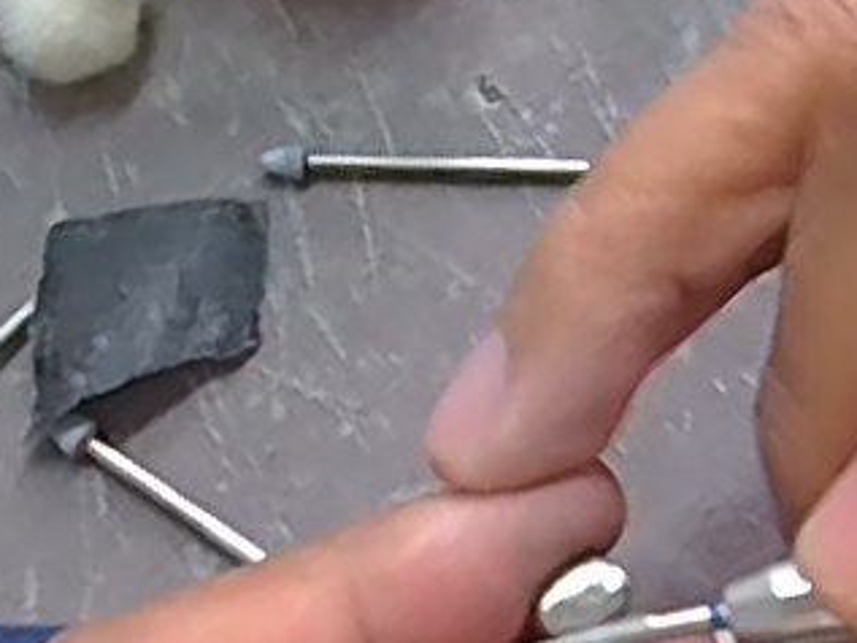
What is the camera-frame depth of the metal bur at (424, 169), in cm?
20.3
